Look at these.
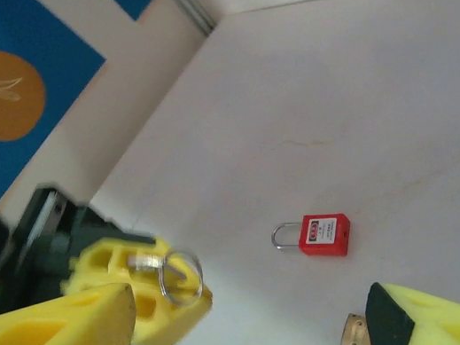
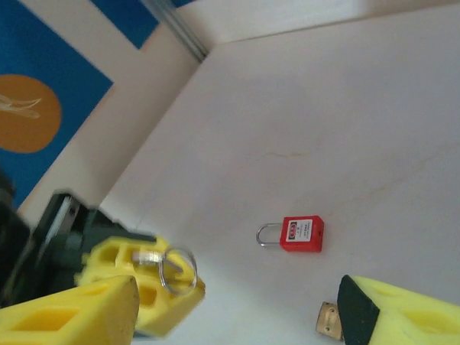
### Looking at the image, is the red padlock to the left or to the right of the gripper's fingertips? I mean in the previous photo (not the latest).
right

